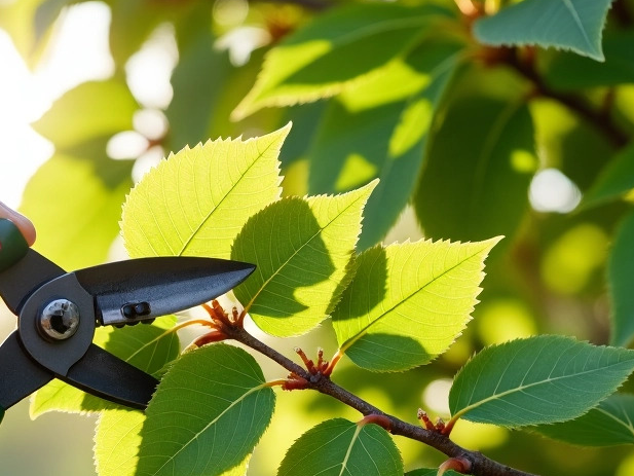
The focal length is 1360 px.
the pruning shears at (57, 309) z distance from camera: 47.6 centimeters.
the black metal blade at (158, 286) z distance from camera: 46.2 centimeters.
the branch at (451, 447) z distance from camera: 46.3 centimeters.
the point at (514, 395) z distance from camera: 46.2 centimeters.
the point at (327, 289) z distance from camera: 45.4 centimeters.
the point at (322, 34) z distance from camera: 60.7 centimeters.
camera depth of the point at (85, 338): 47.4 centimeters.
